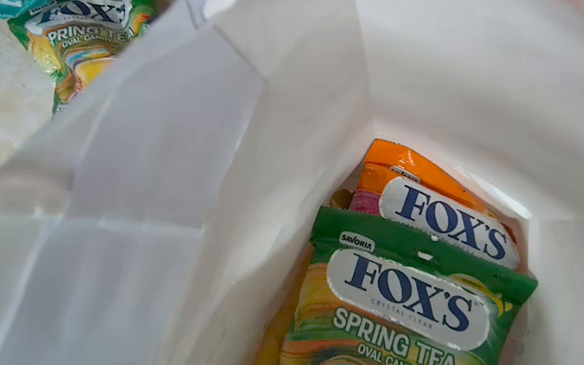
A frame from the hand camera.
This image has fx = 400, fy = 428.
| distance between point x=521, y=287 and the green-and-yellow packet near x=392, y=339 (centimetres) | 8.5 |
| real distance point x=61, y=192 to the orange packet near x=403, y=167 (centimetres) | 22.4 |
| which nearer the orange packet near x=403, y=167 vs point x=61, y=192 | point x=61, y=192 |
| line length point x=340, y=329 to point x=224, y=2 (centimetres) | 19.6 |
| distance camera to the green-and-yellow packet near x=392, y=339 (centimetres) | 22.3 |
